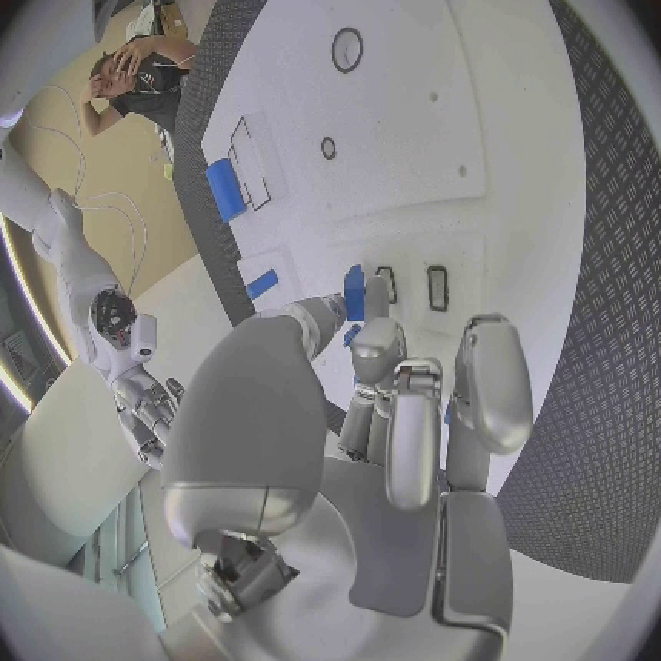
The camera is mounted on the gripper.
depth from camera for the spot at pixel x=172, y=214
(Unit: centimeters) 116.5 centimeters.
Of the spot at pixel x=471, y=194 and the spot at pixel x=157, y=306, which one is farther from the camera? The spot at pixel x=157, y=306.
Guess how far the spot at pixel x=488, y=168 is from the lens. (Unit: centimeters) 6.8 centimeters.
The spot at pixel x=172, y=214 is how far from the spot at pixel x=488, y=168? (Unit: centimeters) 174.7 centimeters.
